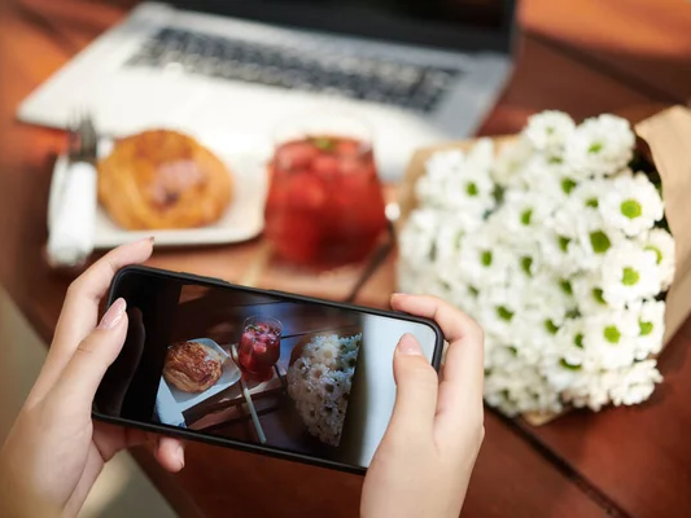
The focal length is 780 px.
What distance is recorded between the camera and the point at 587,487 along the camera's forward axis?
1.89 ft

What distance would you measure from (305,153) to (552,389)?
310 millimetres

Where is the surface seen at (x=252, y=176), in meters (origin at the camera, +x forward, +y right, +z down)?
(0.81, -0.10, -0.09)

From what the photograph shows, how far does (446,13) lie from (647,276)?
59 centimetres

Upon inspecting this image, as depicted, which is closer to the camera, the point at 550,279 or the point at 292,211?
the point at 550,279

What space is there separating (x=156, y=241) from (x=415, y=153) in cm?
26

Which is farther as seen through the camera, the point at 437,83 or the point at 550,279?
the point at 437,83

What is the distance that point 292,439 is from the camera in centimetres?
52

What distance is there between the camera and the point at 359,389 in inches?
20.7

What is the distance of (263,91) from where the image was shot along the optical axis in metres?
0.98

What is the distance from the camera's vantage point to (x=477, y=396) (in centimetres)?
51

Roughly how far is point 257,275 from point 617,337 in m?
0.34

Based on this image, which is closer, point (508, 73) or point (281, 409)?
point (281, 409)

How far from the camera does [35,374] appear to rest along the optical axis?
572 mm

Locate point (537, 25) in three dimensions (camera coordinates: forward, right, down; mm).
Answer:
(1146, 281, -342)

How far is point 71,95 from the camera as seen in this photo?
944 millimetres

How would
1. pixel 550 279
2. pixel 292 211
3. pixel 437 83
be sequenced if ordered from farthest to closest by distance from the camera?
pixel 437 83, pixel 292 211, pixel 550 279

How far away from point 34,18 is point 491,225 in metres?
0.79

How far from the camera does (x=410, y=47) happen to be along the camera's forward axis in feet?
3.53

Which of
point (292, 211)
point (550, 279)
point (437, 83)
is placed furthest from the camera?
point (437, 83)

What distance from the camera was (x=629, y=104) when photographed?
973 mm

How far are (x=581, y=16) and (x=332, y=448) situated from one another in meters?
0.88

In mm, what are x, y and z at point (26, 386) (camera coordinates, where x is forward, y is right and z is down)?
(438, -180, 72)
